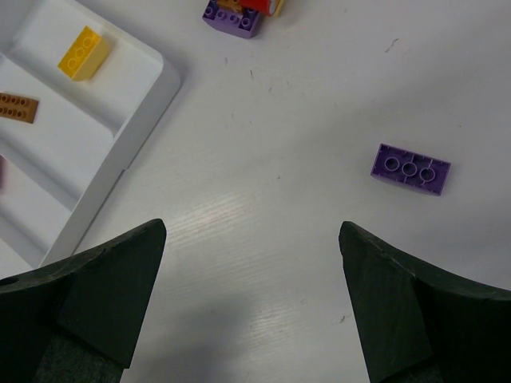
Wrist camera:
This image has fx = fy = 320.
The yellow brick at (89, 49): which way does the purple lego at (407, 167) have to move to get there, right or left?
left
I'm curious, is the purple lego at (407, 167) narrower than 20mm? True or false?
false
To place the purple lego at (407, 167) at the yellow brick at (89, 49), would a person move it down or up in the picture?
up
